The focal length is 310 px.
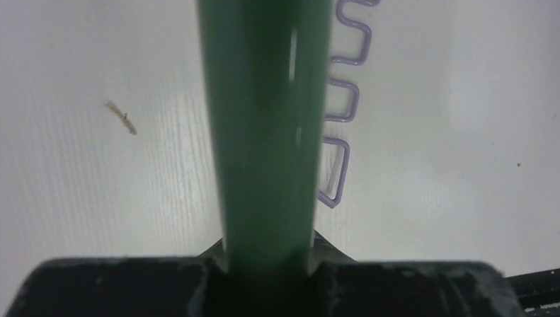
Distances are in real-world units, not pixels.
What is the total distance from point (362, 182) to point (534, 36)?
0.669 ft

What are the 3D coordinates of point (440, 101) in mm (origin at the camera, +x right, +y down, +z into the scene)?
(143, -51, 273)

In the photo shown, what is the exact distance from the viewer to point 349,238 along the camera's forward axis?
0.285 meters

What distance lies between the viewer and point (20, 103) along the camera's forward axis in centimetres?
21.7

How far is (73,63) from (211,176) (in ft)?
0.421

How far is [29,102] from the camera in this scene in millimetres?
218

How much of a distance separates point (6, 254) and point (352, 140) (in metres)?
0.293

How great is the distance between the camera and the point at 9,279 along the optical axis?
23.9 cm

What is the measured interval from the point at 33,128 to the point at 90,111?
0.139 feet

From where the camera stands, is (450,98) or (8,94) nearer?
(8,94)

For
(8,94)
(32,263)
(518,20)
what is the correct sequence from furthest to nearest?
(518,20) > (32,263) > (8,94)

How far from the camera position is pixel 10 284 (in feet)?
0.787

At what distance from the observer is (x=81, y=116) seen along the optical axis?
22.5 cm

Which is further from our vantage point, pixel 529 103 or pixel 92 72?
pixel 529 103

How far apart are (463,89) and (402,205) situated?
11.8cm

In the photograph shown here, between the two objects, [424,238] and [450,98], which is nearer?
[450,98]

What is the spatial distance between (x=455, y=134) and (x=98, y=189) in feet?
1.023

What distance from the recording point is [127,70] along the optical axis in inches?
8.85

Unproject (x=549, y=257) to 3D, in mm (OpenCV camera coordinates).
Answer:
(295, 109, 332)

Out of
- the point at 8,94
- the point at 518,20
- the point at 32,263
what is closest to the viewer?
the point at 8,94

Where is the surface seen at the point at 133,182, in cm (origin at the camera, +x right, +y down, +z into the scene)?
(-11.7, 1.9, 24.1)

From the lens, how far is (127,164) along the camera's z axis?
23.8cm

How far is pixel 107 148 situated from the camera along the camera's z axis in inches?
9.17
